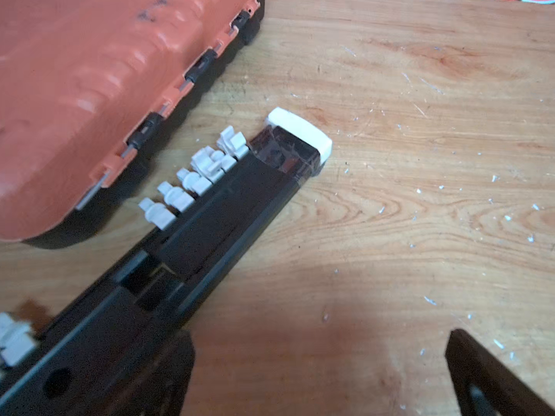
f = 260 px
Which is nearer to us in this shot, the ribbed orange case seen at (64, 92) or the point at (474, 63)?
the ribbed orange case seen at (64, 92)
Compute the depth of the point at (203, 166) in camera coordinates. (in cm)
~16.3 centimetres
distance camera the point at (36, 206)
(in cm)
~11.9 centimetres
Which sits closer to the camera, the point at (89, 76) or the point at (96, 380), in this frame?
the point at (96, 380)
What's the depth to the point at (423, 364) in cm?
~12.4 centimetres
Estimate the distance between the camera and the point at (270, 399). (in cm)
~12.4 centimetres
